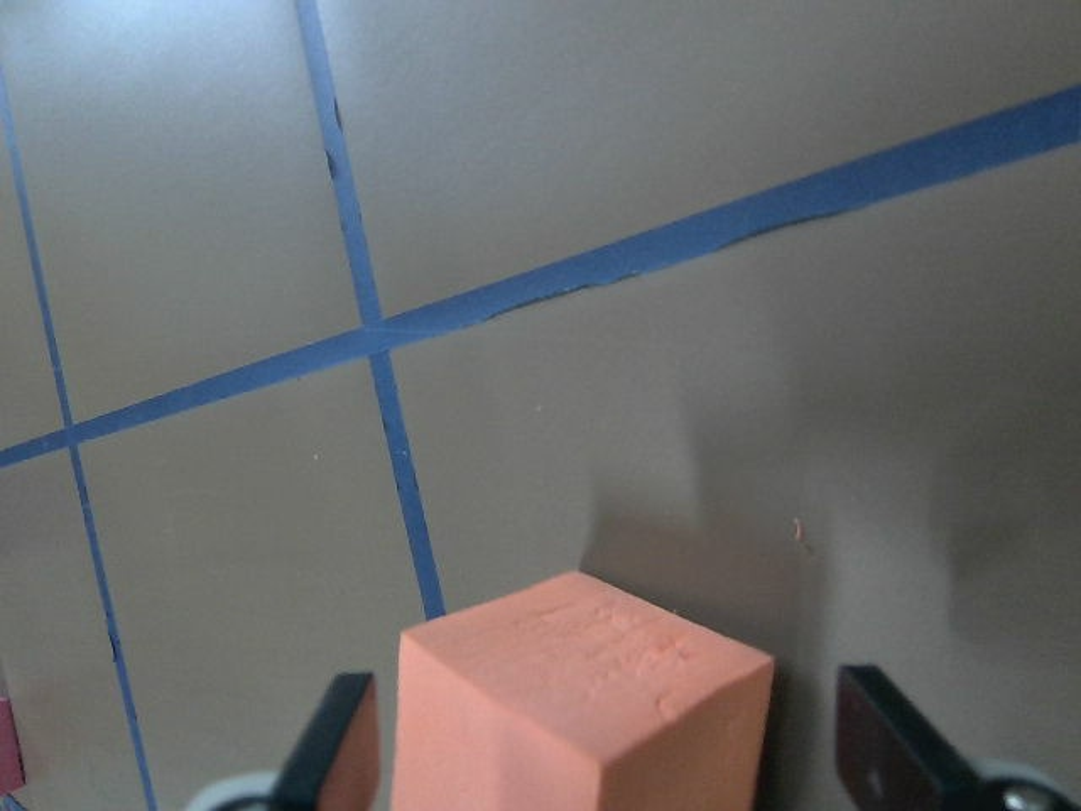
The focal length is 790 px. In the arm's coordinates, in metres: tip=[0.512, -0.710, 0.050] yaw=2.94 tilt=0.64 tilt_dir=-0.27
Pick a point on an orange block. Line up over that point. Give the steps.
Orange block: at (564, 693)
Where the gripper would land: (608, 687)
Offset right in the image ≈ -0.008 m
Offset up in the image ≈ -0.002 m
Image right, in the arm's axes = (cos(yaw), sin(yaw)) = (cos(2.94), sin(2.94)) = (-0.980, 0.200)
Image up, in the arm's axes = (-sin(yaw), cos(yaw)) = (-0.200, -0.980)
Move = offset right · image right + offset up · image up = -0.008 · (-0.980, 0.200) + (-0.002) · (-0.200, -0.980) = (0.008, 0.000) m
New position = tip + move = (0.512, -0.710) + (0.008, 0.000) = (0.520, -0.710) m
Length of the move = √(0.008² + 0.000²) = 0.008 m
Lined up before moving (within 0.02 m)? 0.008 < 0.02, so yes
